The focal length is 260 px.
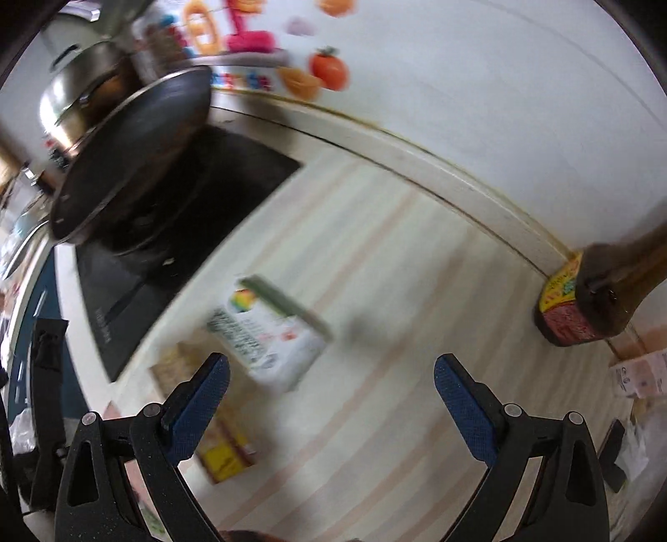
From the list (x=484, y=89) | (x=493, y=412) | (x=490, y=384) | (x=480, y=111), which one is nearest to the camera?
(x=493, y=412)

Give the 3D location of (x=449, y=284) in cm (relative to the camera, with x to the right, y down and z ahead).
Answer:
(11.7, 0.2, 23.7)

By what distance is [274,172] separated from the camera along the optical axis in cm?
31.3

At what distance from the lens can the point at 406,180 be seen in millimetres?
287

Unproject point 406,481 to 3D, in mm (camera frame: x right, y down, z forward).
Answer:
(67, 182, 173)

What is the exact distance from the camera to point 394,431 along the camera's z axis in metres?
0.196

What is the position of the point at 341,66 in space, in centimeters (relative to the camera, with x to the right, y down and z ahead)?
(1.0, -23.6, 20.6)

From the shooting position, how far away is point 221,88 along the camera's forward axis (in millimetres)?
375

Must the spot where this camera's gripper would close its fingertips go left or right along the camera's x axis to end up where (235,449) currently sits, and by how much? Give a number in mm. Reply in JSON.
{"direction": "left", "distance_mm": 89}

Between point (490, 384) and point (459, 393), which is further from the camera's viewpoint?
point (490, 384)

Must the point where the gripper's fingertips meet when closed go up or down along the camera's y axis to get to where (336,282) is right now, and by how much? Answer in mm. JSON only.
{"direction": "up", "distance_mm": 37}

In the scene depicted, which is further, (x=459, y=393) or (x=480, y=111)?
(x=480, y=111)

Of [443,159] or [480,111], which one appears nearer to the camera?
[480,111]

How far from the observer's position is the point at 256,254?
273 mm

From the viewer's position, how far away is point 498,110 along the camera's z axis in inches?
5.57

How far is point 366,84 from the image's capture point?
0.212 m

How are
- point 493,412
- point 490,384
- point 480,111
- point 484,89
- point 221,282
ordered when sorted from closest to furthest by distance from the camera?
point 493,412 → point 484,89 → point 480,111 → point 490,384 → point 221,282

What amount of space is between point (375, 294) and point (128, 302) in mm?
325

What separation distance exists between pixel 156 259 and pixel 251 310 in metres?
0.182

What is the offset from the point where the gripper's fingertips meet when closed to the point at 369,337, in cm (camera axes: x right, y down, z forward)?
(3.3, 1.5, 10.0)

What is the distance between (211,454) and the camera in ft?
0.584

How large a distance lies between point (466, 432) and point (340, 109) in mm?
343

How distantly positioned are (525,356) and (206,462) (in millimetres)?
332

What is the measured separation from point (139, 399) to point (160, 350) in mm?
77

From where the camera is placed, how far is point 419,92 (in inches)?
7.19

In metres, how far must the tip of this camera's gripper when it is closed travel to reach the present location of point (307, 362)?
0.098

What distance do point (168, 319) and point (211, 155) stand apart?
0.205 metres
